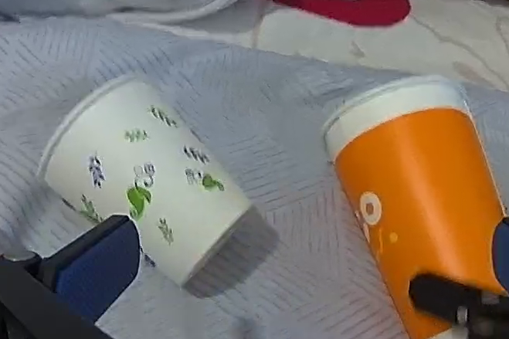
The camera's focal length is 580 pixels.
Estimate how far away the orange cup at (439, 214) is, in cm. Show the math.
True size ≈ 6.9 cm
Edge pixels: (368, 243), (496, 192)
Size in the image = √((496 − 368)² + (243 − 192)²) = 138 px
Depth = focal length × true size / size in the image = 580 × 6.9 / 138 = 29.0 cm
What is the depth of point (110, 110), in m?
0.231
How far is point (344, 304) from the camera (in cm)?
27.4
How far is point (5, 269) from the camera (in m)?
0.085
